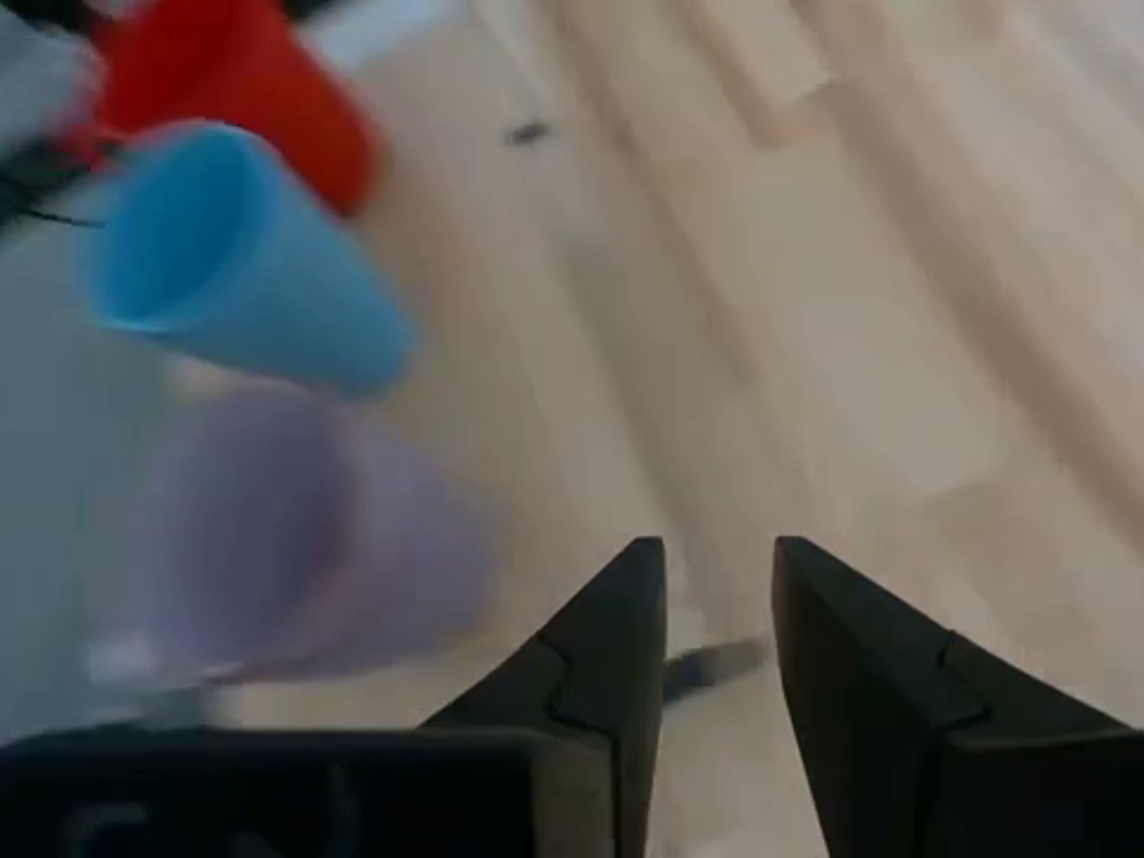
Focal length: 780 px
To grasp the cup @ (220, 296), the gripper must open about 2.8 in.
